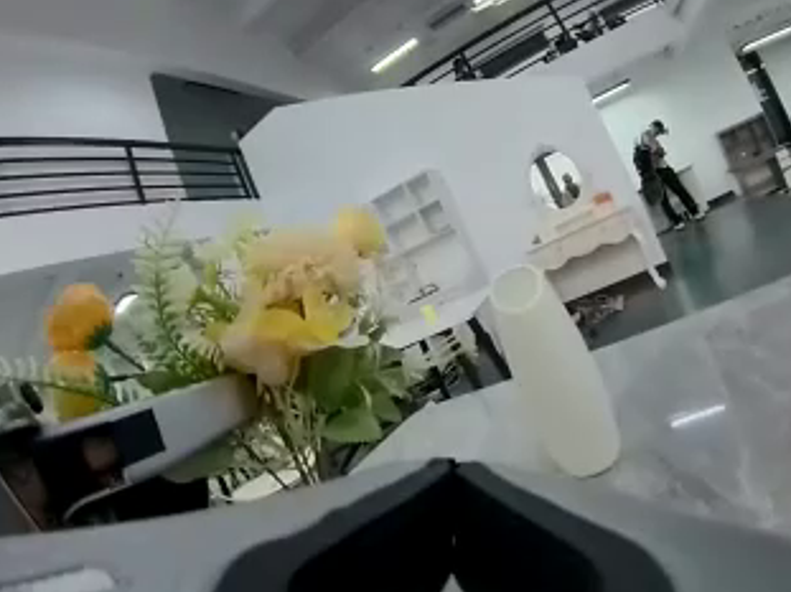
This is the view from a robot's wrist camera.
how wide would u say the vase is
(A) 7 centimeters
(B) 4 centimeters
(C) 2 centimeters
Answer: (A) 7 centimeters
